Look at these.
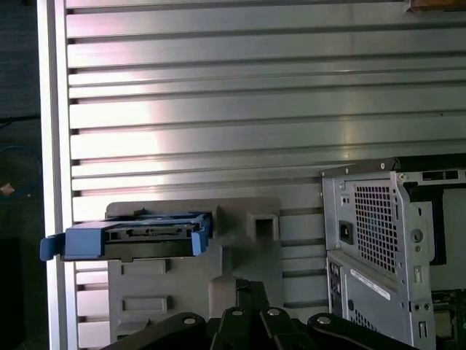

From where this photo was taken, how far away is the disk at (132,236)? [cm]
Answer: 21.3cm
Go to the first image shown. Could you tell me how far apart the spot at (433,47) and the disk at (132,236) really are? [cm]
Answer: 44.1cm
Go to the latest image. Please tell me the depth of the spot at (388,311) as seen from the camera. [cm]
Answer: 22.5cm
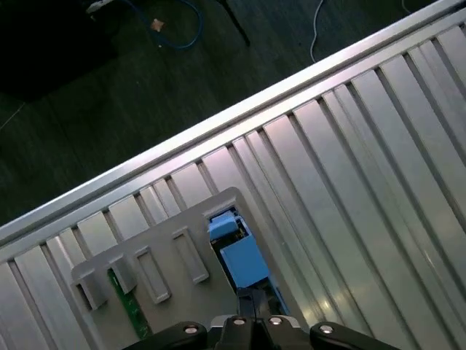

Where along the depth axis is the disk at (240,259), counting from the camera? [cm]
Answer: 16.4cm
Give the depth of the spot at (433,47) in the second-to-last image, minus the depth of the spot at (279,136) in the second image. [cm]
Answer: 5.5cm
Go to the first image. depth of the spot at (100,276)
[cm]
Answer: 36.2cm
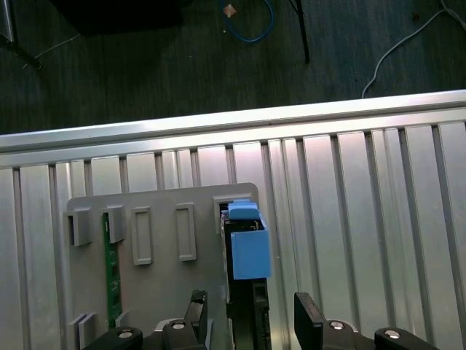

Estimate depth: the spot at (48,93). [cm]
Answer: 113.7cm
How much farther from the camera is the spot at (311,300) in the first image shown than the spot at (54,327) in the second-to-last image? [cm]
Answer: 5.9cm
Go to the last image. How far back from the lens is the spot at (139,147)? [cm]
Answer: 31.4cm
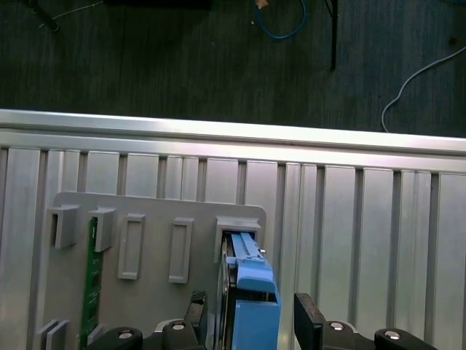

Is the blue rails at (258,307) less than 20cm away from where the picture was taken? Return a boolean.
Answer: true
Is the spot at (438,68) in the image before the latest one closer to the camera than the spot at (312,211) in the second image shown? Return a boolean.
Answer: false
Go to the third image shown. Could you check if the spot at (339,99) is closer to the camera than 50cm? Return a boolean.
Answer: false
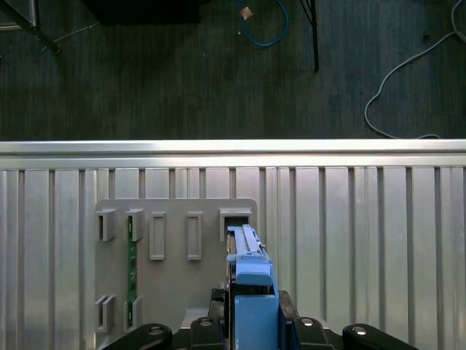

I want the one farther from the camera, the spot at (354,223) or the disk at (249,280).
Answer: the spot at (354,223)
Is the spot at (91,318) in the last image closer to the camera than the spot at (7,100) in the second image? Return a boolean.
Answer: true
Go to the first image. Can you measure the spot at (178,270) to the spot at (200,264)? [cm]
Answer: 2.8cm
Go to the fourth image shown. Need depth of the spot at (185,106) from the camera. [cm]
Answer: 109.5cm
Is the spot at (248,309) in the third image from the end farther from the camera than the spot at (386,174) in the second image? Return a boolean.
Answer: false
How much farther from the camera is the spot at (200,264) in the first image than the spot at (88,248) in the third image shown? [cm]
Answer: 6.0cm
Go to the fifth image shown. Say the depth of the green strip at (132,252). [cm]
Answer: 35.4cm
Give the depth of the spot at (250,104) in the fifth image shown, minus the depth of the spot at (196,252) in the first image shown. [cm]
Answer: 99.5cm
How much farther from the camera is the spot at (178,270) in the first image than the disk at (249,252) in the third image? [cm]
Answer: 20.3cm
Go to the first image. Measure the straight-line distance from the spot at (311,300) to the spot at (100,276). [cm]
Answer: 27.0cm
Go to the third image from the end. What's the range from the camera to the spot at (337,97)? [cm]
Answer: 116.4cm
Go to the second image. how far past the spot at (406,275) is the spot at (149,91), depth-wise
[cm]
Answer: 82.9cm
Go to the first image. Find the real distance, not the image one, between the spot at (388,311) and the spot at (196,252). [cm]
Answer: 15.9cm
